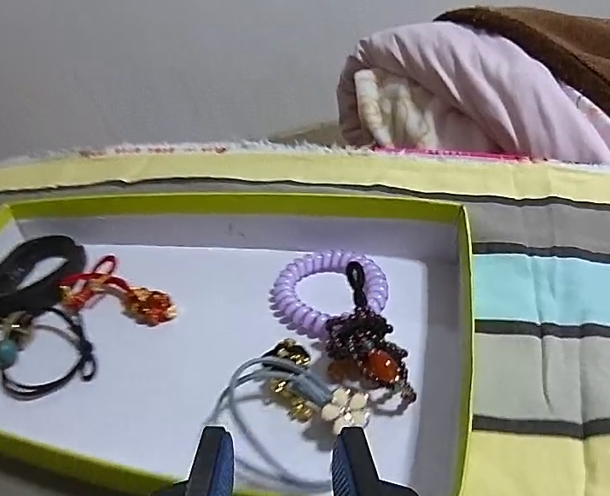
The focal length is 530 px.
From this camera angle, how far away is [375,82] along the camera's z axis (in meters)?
0.609

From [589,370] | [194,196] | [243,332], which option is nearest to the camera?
[589,370]

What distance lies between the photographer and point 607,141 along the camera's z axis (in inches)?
15.43

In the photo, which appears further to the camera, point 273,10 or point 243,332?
point 273,10

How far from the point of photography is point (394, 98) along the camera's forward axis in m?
0.577

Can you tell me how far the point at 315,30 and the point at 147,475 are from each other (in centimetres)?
122.0

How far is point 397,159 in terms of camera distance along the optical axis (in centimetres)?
33.5

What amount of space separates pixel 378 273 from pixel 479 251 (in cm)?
5.9

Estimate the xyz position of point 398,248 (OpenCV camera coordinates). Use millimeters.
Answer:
(46, 0, 256)

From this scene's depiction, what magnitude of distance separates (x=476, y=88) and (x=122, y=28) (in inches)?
35.74

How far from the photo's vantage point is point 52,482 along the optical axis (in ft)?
0.580

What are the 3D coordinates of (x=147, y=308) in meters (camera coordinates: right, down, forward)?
(-0.075, 0.028, 0.242)

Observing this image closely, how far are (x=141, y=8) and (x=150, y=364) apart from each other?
108.6 centimetres

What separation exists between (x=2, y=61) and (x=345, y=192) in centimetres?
111.5

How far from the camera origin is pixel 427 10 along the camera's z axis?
1.232 metres

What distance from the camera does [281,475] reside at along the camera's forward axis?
0.567 ft

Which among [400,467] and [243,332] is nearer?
[400,467]

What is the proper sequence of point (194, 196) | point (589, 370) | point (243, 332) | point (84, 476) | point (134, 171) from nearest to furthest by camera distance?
1. point (84, 476)
2. point (589, 370)
3. point (243, 332)
4. point (194, 196)
5. point (134, 171)

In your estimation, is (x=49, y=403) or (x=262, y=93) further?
(x=262, y=93)

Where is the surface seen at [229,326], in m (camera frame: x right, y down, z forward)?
(-0.034, 0.035, 0.235)

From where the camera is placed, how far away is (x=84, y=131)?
3.948 ft

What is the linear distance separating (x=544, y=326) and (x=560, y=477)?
74 mm

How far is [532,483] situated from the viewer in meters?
0.158
